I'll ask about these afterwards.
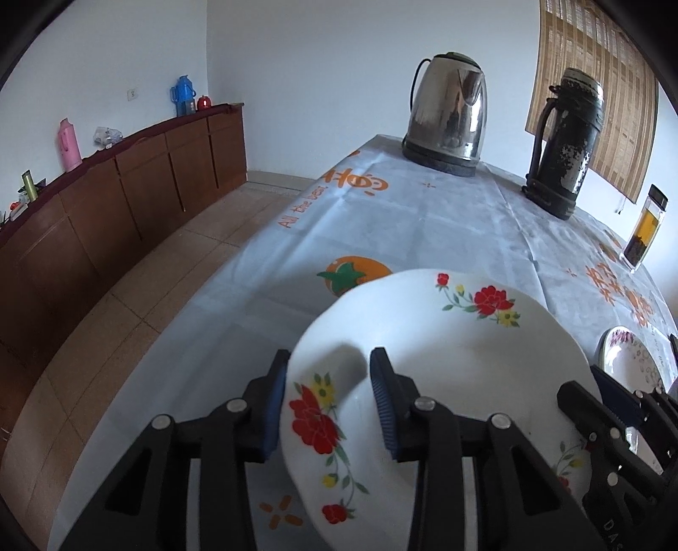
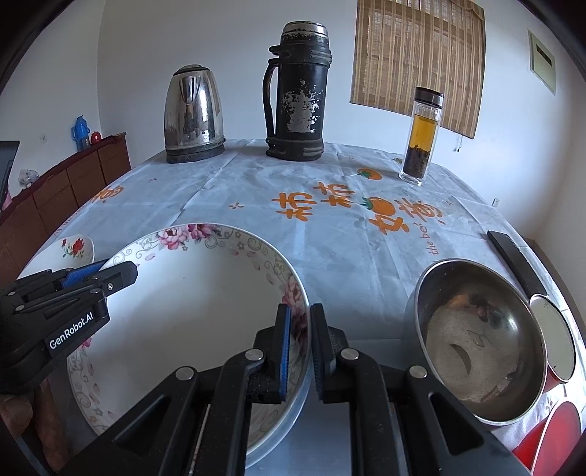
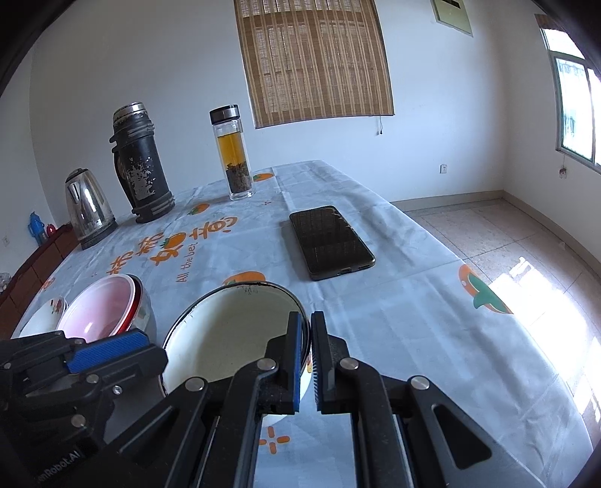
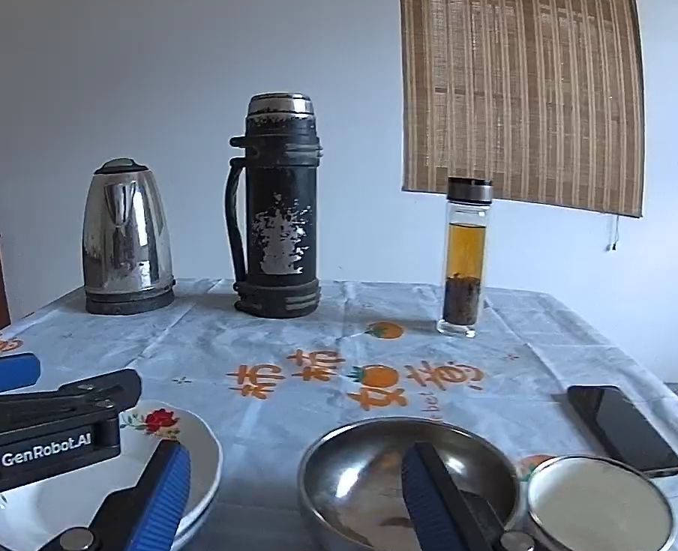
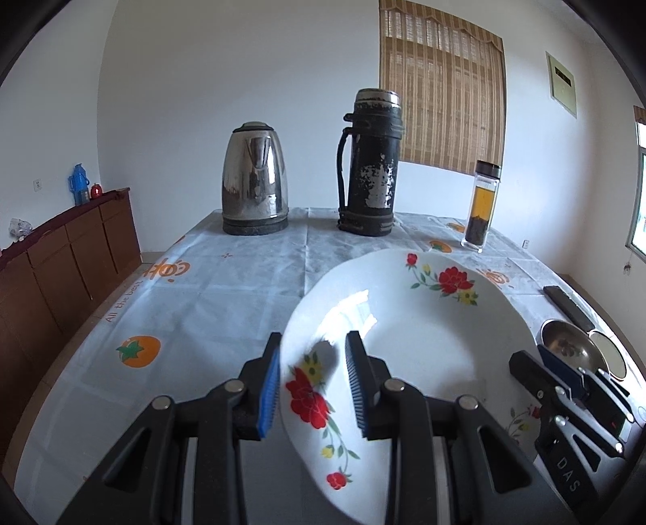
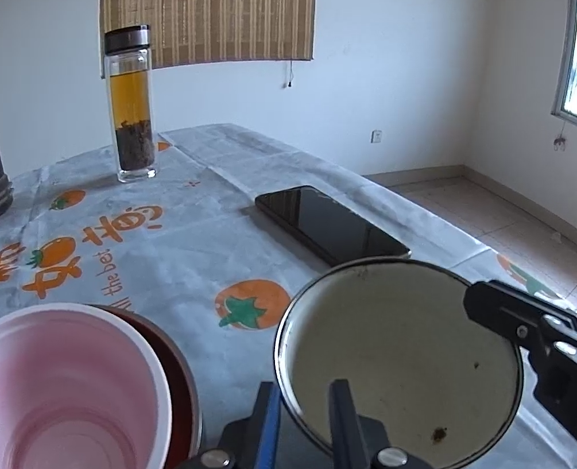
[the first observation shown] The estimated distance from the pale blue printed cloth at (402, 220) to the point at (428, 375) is 18 cm.
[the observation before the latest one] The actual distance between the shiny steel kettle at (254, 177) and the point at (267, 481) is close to 50 cm.
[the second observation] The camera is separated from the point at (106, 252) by 21 cm.
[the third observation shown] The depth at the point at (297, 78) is 139 cm.
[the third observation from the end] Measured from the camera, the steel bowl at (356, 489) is 26 cm away.
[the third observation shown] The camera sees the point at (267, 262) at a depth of 28 cm.
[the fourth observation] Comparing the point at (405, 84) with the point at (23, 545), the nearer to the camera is the point at (23, 545).
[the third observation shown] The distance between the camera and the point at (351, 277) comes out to 24 cm.
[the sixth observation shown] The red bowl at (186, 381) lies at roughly 11 cm from the camera.
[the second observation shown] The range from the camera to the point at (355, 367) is 7 cm.
